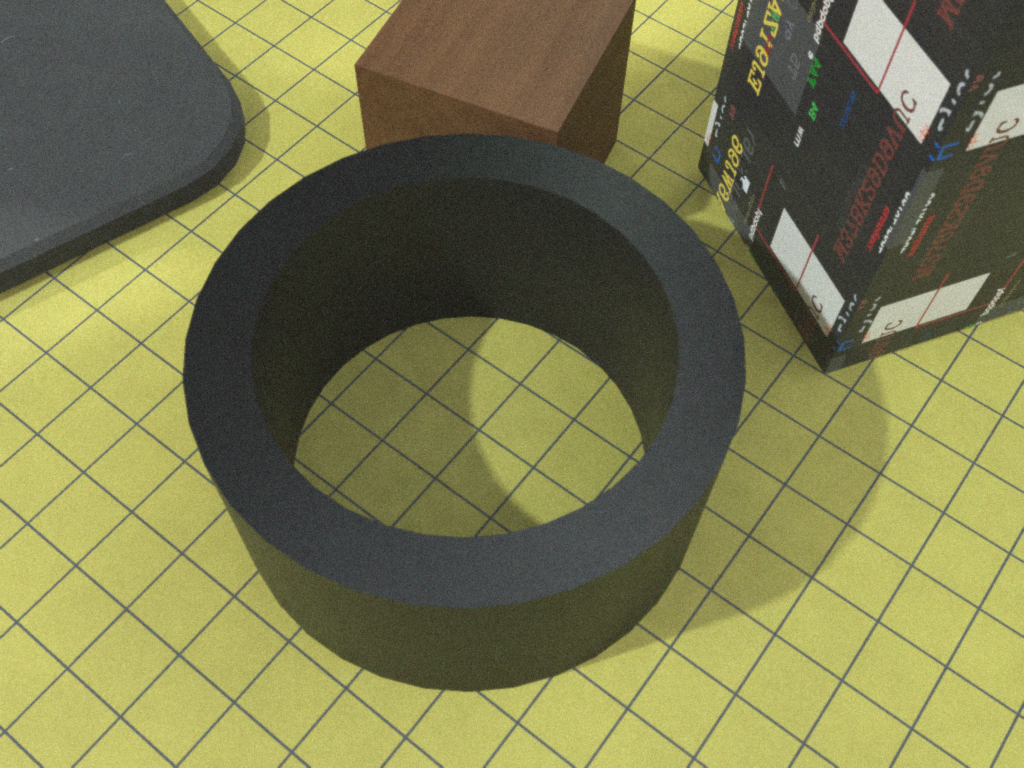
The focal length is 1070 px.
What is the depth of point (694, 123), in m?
0.285
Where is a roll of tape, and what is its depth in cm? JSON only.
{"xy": [459, 259], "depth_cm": 23.2}
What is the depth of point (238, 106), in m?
0.274
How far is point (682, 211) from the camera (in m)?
0.269
